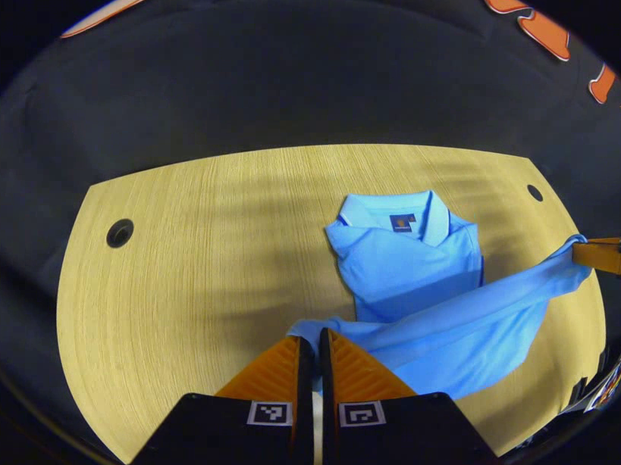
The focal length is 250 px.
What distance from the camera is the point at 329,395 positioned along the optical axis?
7.8 centimetres

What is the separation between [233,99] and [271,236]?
0.22m

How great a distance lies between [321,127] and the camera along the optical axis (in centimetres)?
36.4

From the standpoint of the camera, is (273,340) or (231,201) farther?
(231,201)

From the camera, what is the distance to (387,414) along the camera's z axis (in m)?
0.06

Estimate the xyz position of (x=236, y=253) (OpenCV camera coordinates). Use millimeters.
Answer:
(-95, 30, 302)

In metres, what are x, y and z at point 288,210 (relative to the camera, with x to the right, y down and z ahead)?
(-0.031, -0.036, 0.342)

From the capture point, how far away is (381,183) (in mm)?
379

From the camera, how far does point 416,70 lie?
25.2cm

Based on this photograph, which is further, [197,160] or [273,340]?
[197,160]

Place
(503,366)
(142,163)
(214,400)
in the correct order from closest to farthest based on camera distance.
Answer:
(214,400)
(503,366)
(142,163)

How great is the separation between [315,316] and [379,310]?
75 mm

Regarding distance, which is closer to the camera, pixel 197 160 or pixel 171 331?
pixel 171 331

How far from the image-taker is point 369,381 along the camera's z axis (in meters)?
0.09

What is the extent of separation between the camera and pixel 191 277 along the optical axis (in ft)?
0.92

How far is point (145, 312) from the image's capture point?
0.814ft

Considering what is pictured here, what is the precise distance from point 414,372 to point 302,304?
0.16 metres

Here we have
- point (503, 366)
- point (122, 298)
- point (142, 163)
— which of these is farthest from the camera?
point (142, 163)

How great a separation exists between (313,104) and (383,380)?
367mm

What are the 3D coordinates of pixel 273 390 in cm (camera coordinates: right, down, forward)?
(-1.6, 7.5, 8.1)

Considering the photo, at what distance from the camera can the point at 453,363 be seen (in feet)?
0.67

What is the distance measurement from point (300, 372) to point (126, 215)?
1.339 ft

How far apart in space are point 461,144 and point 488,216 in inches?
8.05
